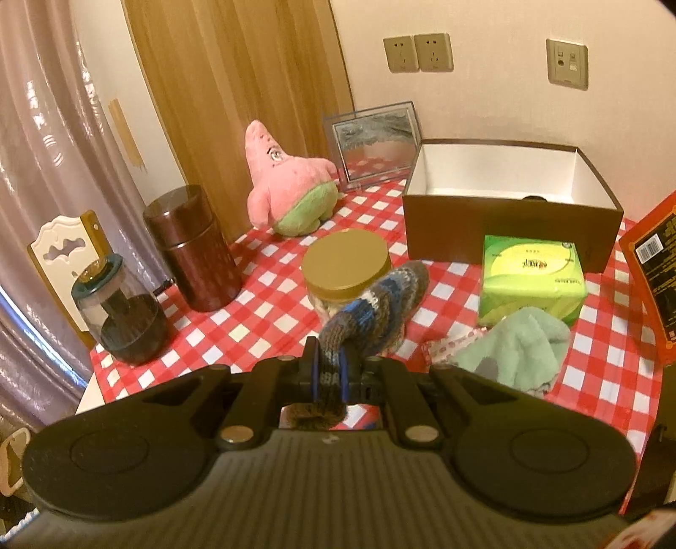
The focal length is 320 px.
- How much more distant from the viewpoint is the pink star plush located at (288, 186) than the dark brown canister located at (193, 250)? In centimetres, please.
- 10.6 cm
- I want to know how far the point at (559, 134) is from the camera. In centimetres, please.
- 46.3 cm
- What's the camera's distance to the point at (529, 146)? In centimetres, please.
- 49.6 cm
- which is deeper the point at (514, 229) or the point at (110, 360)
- the point at (110, 360)
